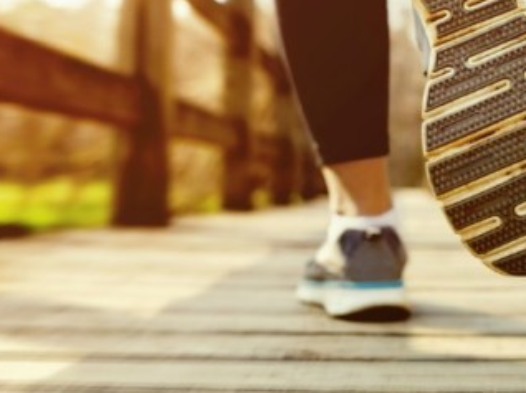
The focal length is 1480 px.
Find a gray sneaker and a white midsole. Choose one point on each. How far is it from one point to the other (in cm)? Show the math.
Gray sneaker: pixel (487, 75), depth ≈ 100.7 cm
White midsole: pixel (349, 298), depth ≈ 116.7 cm
Gap across the image ≈ 20.1 cm
Depth gap = 116.7 - 100.7 = 16.0 cm
Straight-line distance = √(gap across the image² + depth gap²) = √(20.1² + 16.0²) = 25.7 cm
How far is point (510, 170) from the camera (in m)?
0.99
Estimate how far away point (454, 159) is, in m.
0.99
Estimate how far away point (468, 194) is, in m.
0.99
